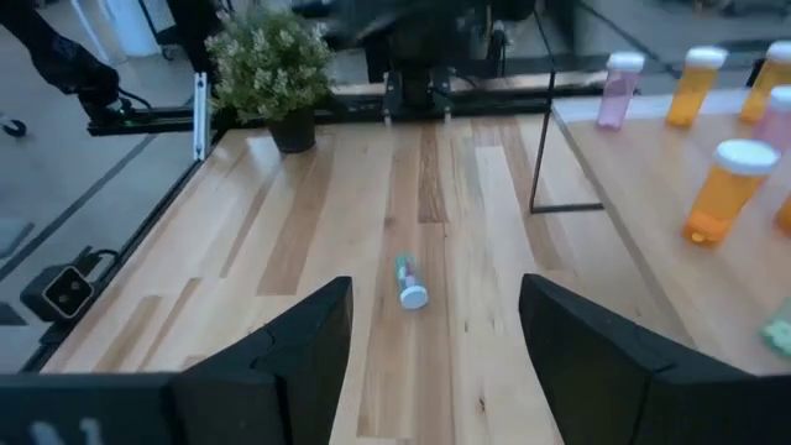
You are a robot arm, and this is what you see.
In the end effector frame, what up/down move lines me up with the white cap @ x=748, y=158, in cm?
1.3 cm up.
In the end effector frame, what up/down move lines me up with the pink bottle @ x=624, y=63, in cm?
6.4 cm up.
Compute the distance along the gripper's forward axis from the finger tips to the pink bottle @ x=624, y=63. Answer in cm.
26.3 cm.
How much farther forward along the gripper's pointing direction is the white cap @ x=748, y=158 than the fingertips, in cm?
11.8 cm.
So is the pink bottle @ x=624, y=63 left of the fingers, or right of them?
Right.
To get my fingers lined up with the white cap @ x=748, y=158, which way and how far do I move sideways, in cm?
17.8 cm to the right.
